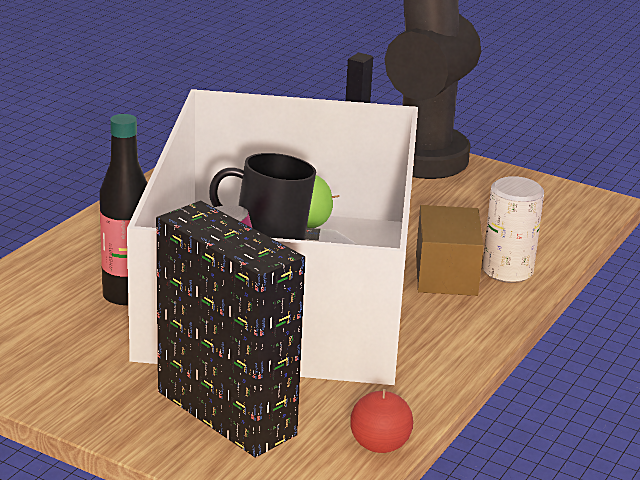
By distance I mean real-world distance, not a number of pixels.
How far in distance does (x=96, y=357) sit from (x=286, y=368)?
0.913ft

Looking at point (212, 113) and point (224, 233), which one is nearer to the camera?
point (224, 233)

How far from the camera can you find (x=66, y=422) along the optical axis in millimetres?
1508

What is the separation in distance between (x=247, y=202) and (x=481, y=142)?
228.8cm

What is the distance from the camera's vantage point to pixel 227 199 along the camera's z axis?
6.403 ft

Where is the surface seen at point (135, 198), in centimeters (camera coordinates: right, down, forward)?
(-21.4, -4.8, 166.1)

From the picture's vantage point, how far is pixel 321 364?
1.59 m

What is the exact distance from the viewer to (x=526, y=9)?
4887mm

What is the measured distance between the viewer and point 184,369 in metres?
1.51

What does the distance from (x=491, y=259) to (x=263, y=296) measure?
507mm

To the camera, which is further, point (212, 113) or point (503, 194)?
point (212, 113)

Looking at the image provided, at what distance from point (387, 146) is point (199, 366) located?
20.60 inches

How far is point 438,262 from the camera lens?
1.76 meters

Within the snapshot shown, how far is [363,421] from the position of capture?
1.46m

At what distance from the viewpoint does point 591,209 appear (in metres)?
2.01

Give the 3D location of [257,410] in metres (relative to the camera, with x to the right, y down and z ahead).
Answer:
(-0.063, 0.172, 1.440)

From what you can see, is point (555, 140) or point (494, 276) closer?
point (494, 276)
